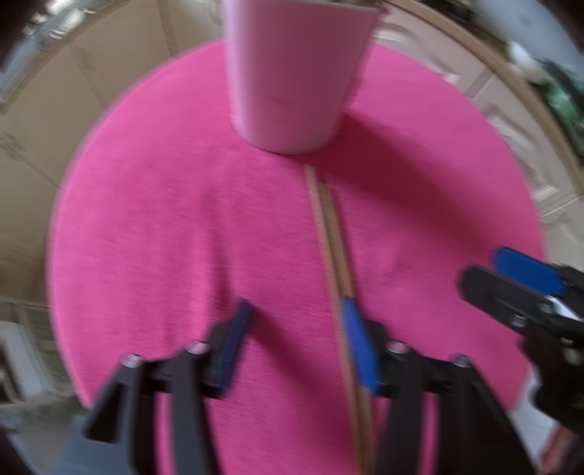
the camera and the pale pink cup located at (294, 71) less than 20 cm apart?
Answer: yes
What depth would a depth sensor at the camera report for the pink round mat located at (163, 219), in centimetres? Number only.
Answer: 13
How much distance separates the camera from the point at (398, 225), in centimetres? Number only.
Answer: 14
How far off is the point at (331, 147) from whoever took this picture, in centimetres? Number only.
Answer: 16
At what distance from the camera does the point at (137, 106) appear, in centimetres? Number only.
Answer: 16
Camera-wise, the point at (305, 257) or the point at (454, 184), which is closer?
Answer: point at (305, 257)
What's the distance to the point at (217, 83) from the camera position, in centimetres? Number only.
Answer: 17
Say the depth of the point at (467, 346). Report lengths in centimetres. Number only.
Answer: 12
